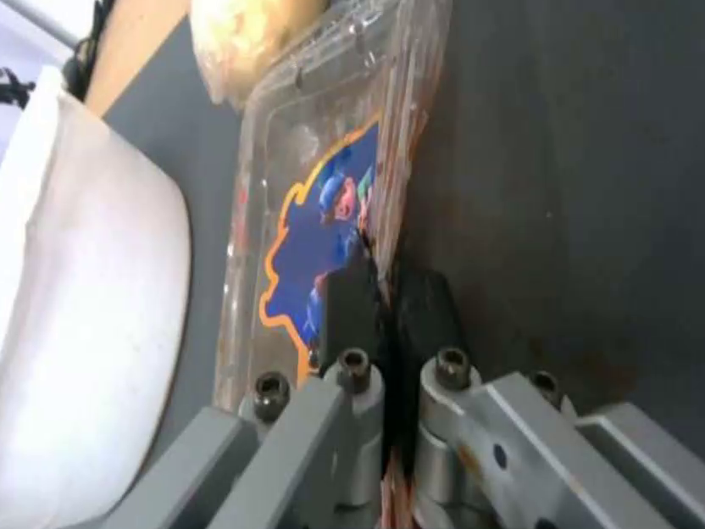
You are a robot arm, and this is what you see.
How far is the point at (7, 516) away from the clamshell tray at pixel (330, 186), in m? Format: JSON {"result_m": 0.209}
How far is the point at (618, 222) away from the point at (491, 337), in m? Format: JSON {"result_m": 0.044}
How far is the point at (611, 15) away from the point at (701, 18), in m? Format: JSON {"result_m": 0.023}
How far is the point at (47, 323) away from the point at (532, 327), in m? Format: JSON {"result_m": 0.210}
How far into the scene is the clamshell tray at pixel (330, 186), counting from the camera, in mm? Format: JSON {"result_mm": 167}
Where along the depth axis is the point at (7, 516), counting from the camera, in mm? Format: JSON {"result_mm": 205}
